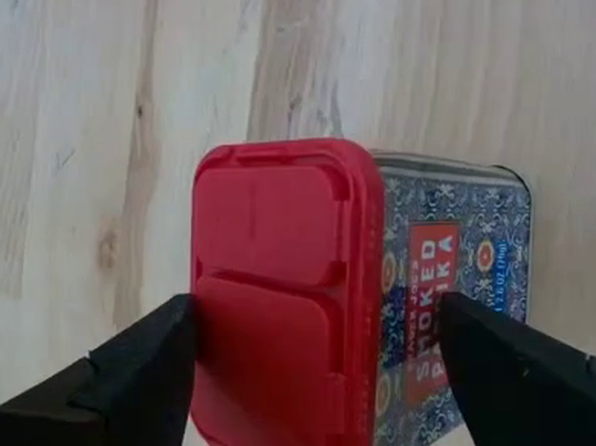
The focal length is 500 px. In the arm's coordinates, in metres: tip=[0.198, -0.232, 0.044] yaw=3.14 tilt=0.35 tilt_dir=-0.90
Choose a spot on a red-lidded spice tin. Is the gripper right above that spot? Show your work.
Red-lidded spice tin: pixel (355, 333)
Where the gripper would land: (320, 311)
Gap right in the picture ≈ 0.009 m
Gap up in the picture ≈ 0.004 m
Picture right, in the arm's axes = (cos(yaw), sin(yaw)) = (cos(3.14), sin(3.14)) = (-1.000, 0.002)
Picture up, in the arm's axes = (-sin(yaw), cos(yaw)) = (-0.002, -1.000)
Move = gap right × picture right + gap up × picture up = 0.009 × (-1.000, 0.002) + 0.004 × (-0.002, -1.000) = (-0.009, -0.004) m
New position = tip + move = (0.198, -0.232) + (-0.009, -0.004) = (0.189, -0.236) m
Length of the move = √((-0.009)² + (-0.004)²) = 0.010 m
Lined up (within 0.02 m)? 0.010 < 0.02, so yes
